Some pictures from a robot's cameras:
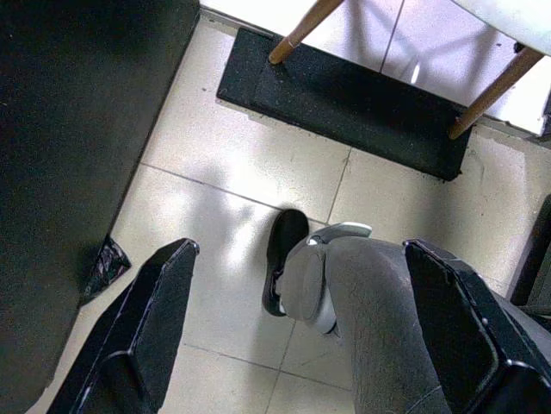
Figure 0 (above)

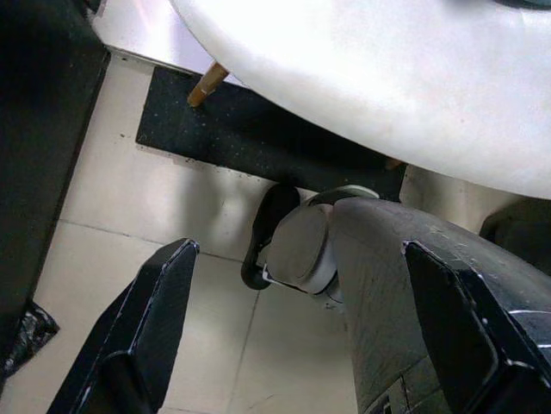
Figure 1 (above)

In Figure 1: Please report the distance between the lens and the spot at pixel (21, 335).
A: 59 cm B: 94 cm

A

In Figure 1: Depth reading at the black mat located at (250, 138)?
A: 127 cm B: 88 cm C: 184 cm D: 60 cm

D

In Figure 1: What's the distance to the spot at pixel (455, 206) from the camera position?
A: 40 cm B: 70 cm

B

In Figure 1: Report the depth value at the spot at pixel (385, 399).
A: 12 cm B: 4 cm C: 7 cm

A

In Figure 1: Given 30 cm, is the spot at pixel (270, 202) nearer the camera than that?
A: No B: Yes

A

